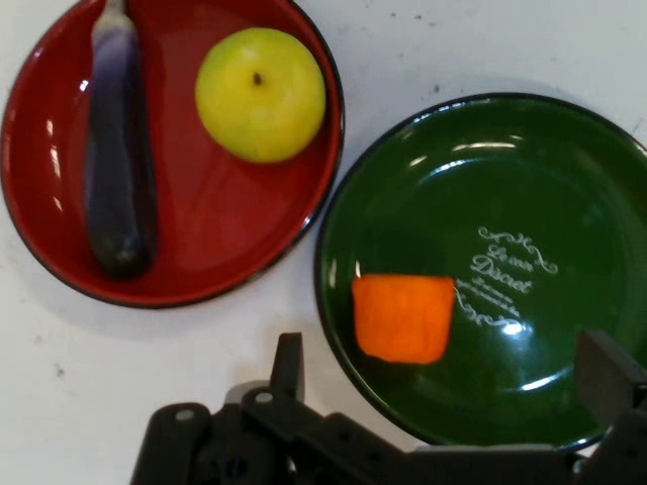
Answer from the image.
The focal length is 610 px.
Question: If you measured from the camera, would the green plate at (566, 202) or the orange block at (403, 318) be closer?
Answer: orange block

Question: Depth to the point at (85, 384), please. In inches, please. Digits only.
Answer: 16.9

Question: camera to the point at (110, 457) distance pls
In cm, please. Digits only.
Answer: 41.8

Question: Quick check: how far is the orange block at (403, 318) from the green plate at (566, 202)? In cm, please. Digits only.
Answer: 14.3

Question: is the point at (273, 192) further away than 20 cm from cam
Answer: yes

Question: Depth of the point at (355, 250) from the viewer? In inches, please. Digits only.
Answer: 16.1

